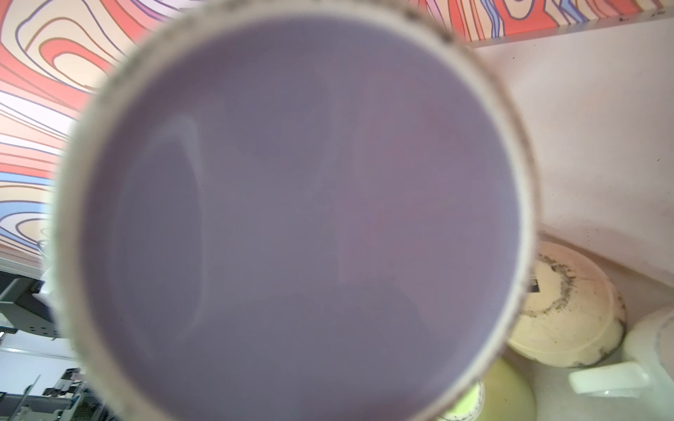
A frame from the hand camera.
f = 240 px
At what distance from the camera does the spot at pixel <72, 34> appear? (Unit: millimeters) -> 447 mm.
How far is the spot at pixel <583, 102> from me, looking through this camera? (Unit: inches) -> 12.4 in.
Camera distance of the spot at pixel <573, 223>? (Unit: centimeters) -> 26.7 cm.
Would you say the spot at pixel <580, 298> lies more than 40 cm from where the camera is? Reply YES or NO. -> NO.
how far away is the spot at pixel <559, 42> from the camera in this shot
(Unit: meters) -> 0.382 m.
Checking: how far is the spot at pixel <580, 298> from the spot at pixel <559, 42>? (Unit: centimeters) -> 42.3 cm.
